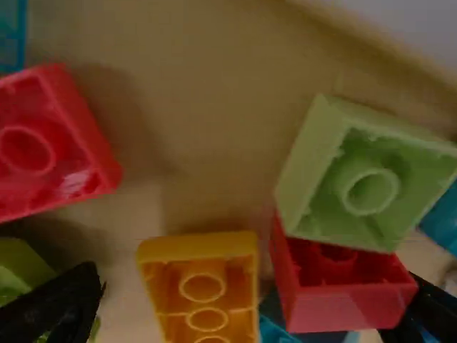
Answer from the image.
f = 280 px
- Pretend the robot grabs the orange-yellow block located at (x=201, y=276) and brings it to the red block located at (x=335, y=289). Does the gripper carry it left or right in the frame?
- right
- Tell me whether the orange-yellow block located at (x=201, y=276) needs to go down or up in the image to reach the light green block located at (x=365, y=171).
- up
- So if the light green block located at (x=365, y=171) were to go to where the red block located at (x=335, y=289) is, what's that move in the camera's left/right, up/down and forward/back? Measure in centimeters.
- 0.5 centimeters left; 3.0 centimeters down; 0.6 centimeters forward
